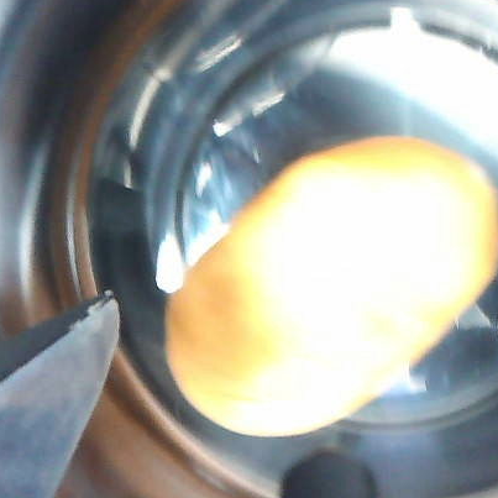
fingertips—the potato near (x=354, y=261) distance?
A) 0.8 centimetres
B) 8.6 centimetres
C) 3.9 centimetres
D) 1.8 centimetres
D
